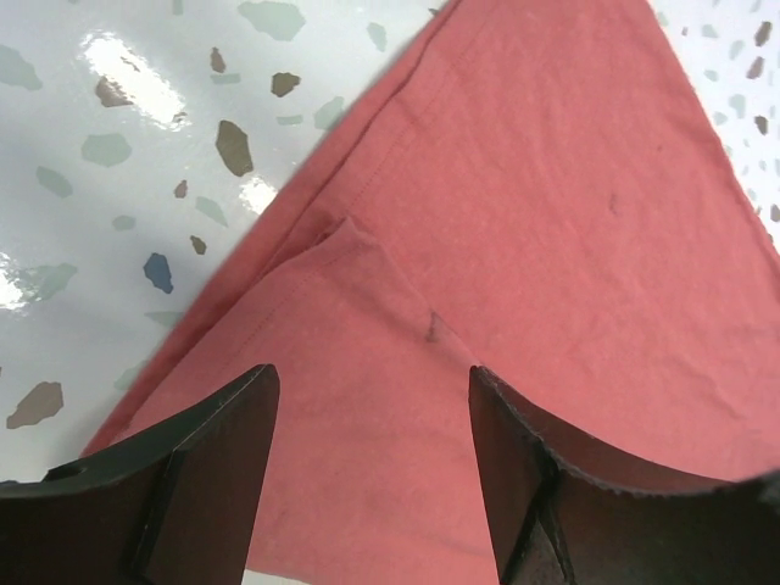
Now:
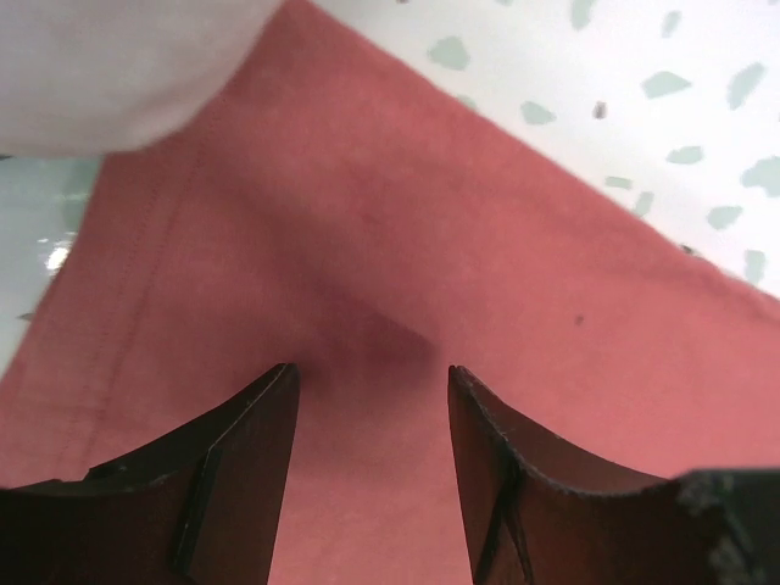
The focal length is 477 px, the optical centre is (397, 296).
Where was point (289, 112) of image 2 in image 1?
out of view
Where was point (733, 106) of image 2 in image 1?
[731, 58]
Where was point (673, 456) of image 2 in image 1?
[682, 265]
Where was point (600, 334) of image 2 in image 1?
[665, 162]
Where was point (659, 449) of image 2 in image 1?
[677, 256]
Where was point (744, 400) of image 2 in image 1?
[714, 241]
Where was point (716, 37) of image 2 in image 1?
[730, 17]
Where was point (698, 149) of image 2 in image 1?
[716, 74]
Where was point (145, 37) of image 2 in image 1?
out of view
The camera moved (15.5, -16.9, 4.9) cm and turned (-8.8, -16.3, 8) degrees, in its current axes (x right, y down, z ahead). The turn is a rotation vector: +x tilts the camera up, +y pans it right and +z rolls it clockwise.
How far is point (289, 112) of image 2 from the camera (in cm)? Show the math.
Same point in image 1: out of view, so can't triangulate
Depth by eye ≈ 13.2 cm
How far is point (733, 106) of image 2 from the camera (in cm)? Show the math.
Same point in image 1: (731, 58)
Lens distortion: small
With the camera's turn undone = (731, 58) rotated by (8.8, 16.3, -8) degrees = (996, -222)
Disparity in y = -222 − 106 = -328 px
Pixels from centre = -222 − 296 = -518 px
Depth = (focal length × move down − pixels from centre × move ahead) ÷ disparity = (477 × (-16.9) − (-518) × 4.9) ÷ (-328) = (-8061.3 − (-2538.2)) ÷ (-328) = -5523.1 ÷ (-328) = 16.8 cm
